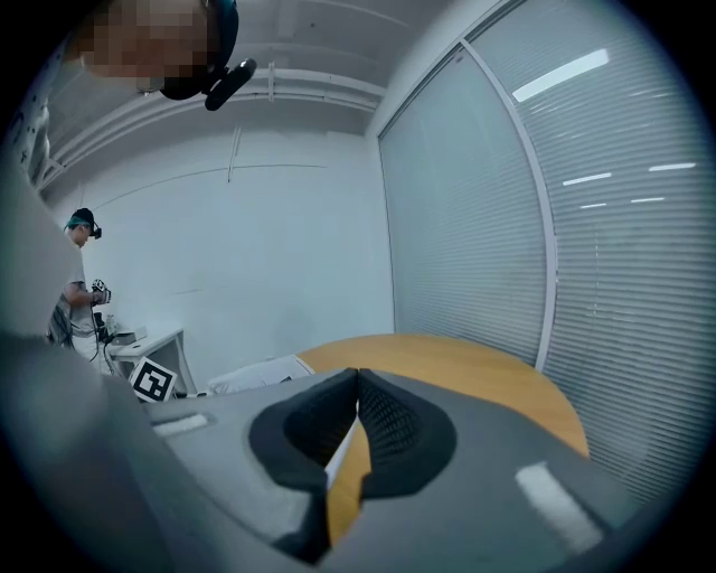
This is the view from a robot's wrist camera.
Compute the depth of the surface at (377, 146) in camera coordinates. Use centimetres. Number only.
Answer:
137.1
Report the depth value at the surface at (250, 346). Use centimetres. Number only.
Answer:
130.0
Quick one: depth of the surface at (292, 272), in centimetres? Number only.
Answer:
141.0
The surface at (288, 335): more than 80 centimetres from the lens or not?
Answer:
Yes.
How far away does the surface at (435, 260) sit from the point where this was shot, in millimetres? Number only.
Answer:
968
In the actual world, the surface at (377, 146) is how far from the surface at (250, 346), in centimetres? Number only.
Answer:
223.4
